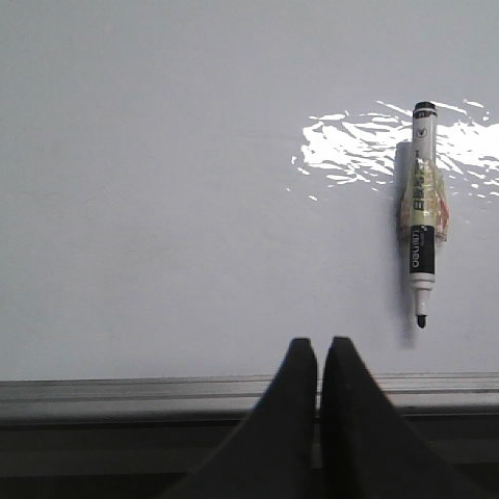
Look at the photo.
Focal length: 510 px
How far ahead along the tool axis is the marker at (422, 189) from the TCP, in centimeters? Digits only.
19.4

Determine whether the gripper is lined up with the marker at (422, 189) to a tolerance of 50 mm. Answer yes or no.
no

